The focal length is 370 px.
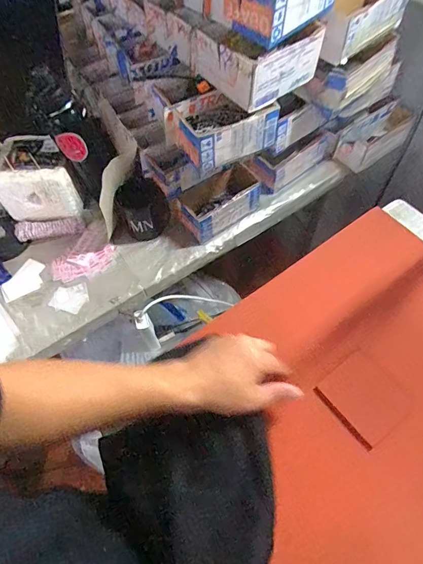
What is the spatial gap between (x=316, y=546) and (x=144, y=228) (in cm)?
57.8

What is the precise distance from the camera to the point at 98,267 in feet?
2.45

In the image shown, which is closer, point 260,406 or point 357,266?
point 260,406

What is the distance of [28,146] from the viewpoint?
0.76m

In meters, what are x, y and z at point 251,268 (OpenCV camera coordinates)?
(0.112, -0.039, 1.054)

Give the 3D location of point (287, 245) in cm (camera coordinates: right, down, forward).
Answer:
(21.1, -10.1, 104.2)

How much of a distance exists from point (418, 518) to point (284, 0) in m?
0.63

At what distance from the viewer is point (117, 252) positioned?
0.76 m

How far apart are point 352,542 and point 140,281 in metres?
0.51

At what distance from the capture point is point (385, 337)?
507mm

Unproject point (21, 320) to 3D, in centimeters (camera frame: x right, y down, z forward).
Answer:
(-35.4, 7.1, 69.6)

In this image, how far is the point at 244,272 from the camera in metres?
1.06

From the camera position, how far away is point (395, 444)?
439 millimetres

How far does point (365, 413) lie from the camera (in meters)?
0.46

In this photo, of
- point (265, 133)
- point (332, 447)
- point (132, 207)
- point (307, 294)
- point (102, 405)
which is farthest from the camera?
point (132, 207)

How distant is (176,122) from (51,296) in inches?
15.70

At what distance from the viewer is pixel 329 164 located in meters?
0.82

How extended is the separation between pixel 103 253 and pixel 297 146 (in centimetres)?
45.6

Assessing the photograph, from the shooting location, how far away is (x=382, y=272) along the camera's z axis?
1.847ft

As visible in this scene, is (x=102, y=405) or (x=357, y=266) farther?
(x=357, y=266)

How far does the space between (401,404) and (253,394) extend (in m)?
0.20

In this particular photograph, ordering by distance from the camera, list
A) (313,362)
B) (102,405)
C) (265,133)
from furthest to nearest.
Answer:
(265,133) > (313,362) > (102,405)

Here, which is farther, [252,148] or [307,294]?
[252,148]
